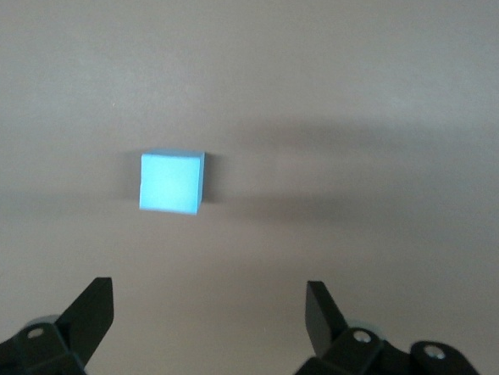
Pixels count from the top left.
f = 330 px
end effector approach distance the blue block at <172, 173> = 17.7 cm
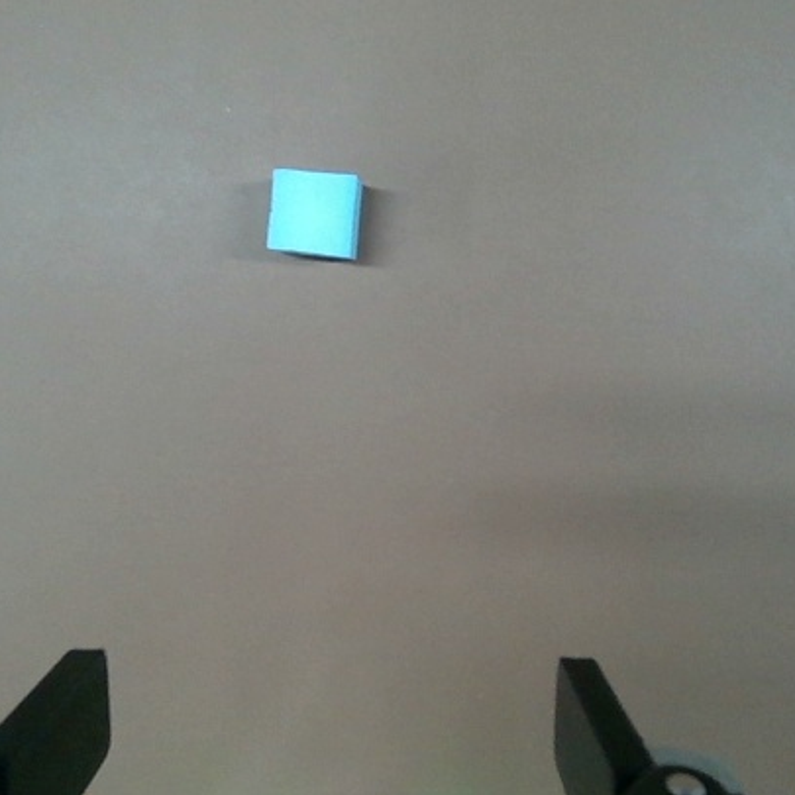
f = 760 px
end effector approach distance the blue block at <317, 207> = 40.1 cm
